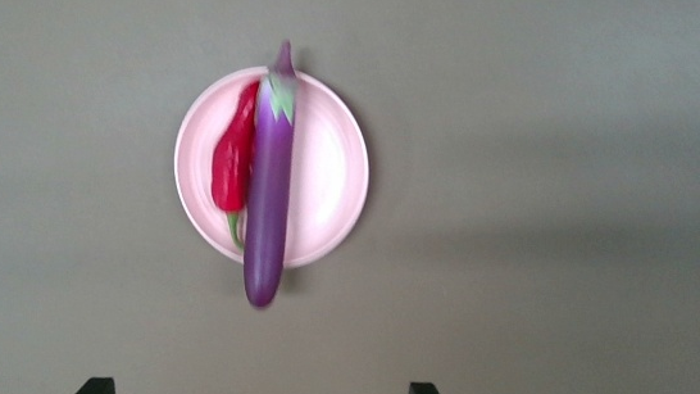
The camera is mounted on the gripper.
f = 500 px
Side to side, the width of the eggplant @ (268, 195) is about 36 millimetres.
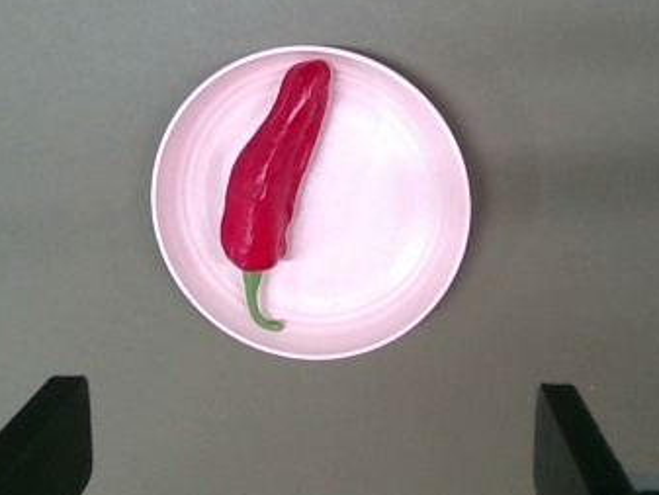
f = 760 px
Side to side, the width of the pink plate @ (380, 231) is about 198 millimetres.
